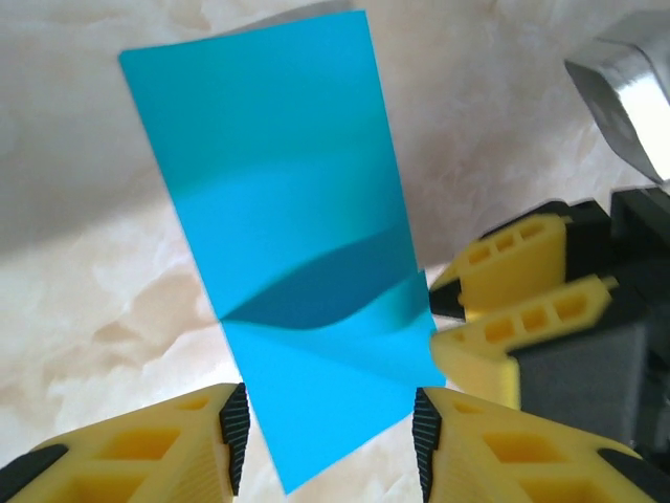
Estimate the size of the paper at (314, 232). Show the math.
Physical size ≈ 19.5 cm
Endpoints: (240, 33), (386, 426)
Size in the image = √((386 - 240)² + (426 - 33)²) = 419 px
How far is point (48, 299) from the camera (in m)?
0.137
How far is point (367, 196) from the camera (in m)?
0.191
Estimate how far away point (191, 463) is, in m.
0.062
